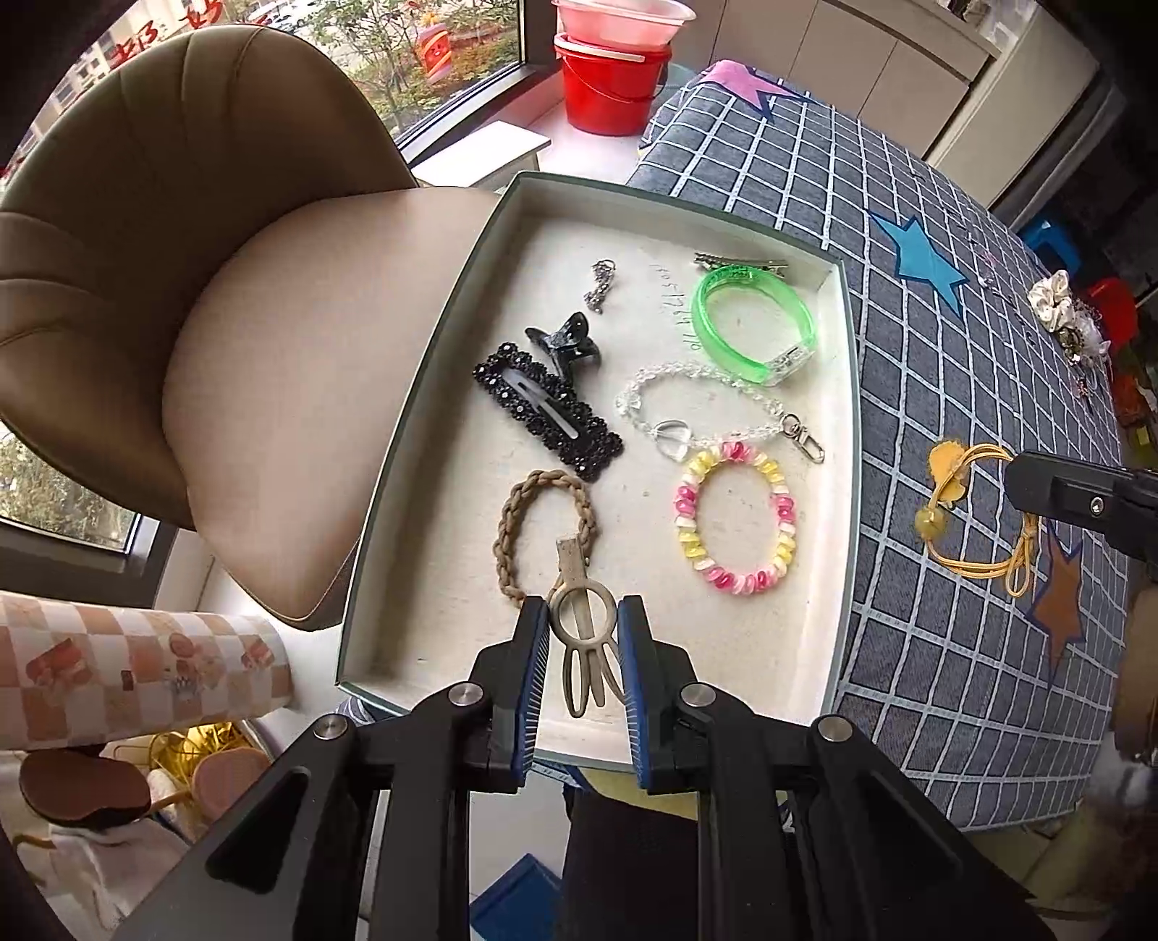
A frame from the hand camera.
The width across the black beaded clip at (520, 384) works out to 0.030m.
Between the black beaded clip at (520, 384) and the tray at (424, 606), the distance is 0.116m.
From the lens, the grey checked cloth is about 0.199m away.
